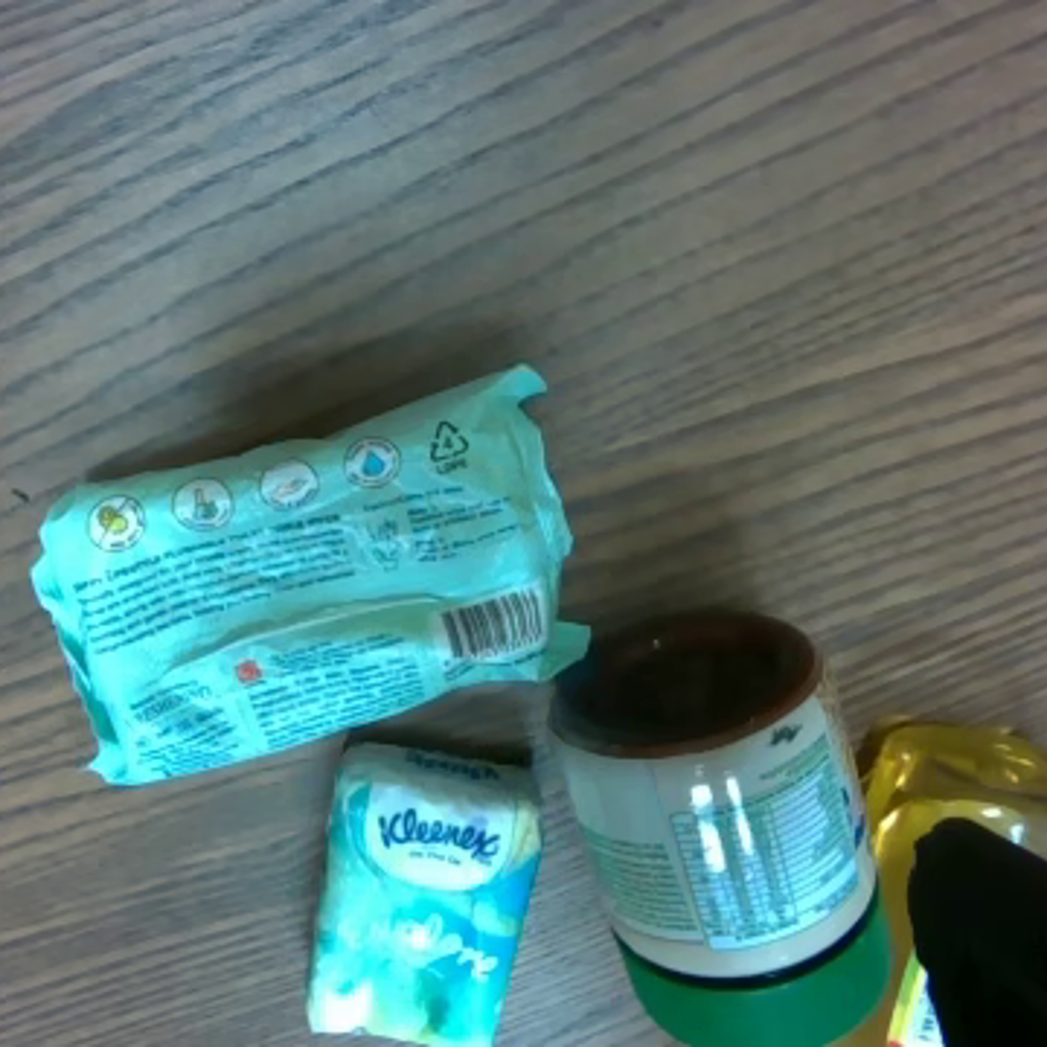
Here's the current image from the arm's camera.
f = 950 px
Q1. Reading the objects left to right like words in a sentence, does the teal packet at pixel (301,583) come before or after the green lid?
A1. before

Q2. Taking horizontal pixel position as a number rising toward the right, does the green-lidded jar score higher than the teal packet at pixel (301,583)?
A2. yes

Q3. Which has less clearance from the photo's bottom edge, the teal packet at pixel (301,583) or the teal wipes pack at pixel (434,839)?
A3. the teal wipes pack

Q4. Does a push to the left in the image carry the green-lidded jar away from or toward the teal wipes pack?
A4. toward

